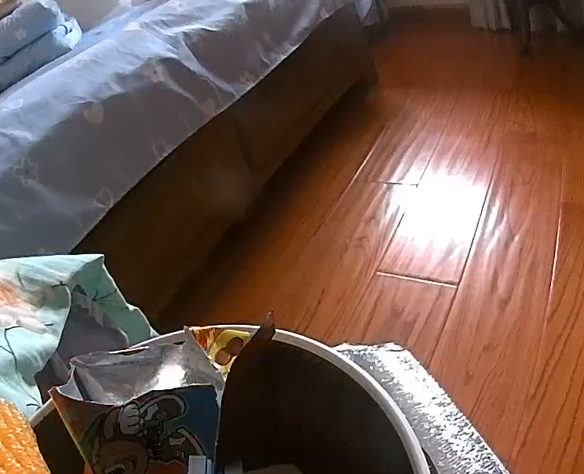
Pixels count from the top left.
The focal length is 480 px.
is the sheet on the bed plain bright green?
No, the bed sheet is greyish blue with a pale heart pattern.
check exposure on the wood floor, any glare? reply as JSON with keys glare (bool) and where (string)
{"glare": true, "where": "bright patch of reflected light on the floorboards right of the bed"}
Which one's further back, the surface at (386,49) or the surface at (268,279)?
the surface at (386,49)
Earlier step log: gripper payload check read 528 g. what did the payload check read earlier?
The payload check read 528 g.
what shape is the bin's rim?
The bin's rim is round.
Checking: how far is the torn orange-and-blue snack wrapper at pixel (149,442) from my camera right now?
11.0 centimeters
